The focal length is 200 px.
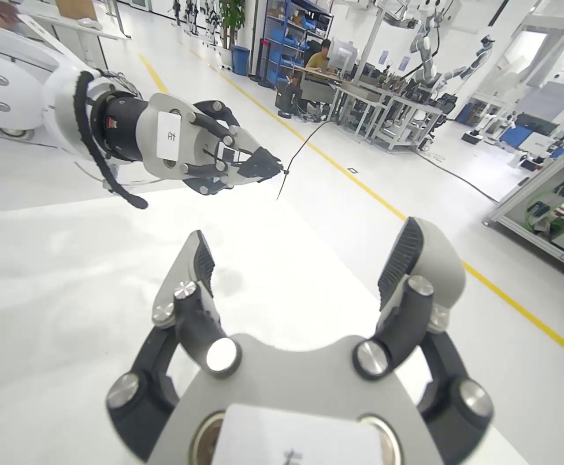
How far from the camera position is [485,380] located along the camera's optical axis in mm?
1054

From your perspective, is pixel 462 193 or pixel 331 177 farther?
pixel 462 193

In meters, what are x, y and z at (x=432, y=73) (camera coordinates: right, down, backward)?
(1.961, -2.112, -2.874)

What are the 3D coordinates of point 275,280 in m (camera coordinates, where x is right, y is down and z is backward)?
(-0.047, 0.124, -0.389)

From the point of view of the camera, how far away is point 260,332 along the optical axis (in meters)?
0.311

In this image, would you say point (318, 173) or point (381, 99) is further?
point (381, 99)

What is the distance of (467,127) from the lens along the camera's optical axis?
574.1 cm

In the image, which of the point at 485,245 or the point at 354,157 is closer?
the point at 485,245

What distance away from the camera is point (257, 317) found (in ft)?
1.071

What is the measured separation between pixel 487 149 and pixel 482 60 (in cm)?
305.6

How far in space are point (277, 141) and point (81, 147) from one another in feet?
8.625

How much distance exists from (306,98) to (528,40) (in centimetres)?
511.8

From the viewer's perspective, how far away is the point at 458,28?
4359 mm

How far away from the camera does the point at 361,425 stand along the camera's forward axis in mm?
44

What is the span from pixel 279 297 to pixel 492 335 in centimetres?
169.9

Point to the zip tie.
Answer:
(286, 172)

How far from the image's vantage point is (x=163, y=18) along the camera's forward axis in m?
5.281

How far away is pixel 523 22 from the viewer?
3959 millimetres
